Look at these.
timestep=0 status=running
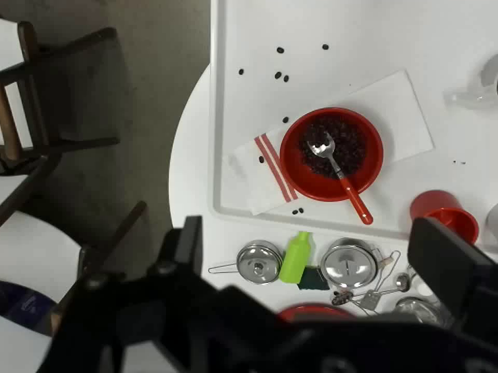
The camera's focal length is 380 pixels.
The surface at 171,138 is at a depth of 1.640 m.
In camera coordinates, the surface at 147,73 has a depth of 1.542 m.
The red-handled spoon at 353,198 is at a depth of 0.643 m.
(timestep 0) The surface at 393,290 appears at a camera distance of 0.780 m.
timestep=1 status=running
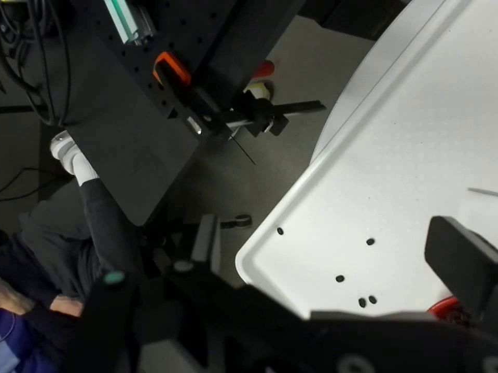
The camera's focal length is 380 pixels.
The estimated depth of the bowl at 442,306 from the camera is 0.418 m.
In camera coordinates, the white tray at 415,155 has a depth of 0.431 m.
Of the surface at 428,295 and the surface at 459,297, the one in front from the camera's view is the surface at 459,297.
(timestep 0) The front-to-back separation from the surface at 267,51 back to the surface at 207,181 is 0.120 m.
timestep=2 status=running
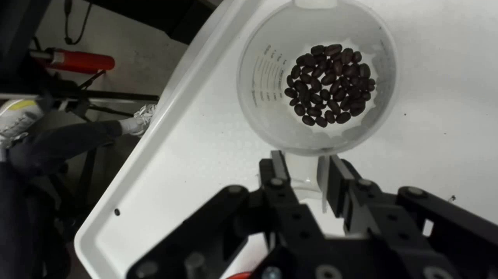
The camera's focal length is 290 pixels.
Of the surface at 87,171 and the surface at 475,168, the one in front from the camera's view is the surface at 475,168.
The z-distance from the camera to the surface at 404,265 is 0.075 m.
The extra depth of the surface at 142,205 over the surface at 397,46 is 0.157 m.
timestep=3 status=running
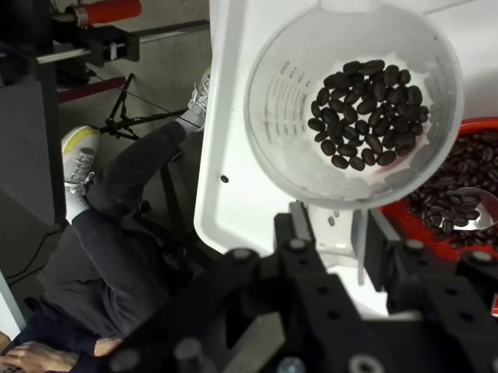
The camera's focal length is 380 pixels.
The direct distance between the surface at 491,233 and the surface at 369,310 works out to 0.187 m.
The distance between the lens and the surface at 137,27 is 1.501 m.
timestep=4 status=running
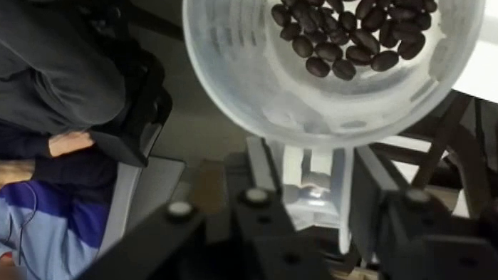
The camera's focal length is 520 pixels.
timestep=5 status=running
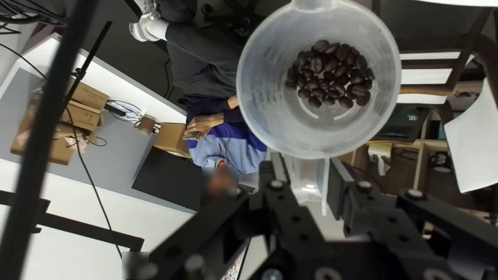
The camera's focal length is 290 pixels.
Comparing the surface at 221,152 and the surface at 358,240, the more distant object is the surface at 221,152.
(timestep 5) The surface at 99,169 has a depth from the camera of 1.950 m.
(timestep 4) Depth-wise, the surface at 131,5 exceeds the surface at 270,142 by 1.530 m.
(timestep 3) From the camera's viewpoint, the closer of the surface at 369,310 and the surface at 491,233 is the surface at 491,233.
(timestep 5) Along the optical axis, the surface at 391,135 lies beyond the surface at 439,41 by 0.570 m.
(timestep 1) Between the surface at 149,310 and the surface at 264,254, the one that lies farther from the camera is the surface at 264,254.
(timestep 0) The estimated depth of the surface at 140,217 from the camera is 1.845 m.
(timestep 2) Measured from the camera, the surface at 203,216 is 0.105 m away.
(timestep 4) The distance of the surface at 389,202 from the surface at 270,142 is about 0.045 m.
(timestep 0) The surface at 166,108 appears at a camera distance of 1.591 m.
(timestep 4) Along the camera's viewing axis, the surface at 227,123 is 2.326 m out.
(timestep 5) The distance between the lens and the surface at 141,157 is 2.156 m.
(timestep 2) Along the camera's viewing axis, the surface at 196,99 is 0.363 m out.
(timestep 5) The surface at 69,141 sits 1.721 m from the camera.
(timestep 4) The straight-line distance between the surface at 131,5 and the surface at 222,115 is 0.740 m.
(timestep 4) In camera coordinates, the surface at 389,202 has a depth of 0.132 m.
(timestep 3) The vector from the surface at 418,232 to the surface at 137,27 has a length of 1.454 m.
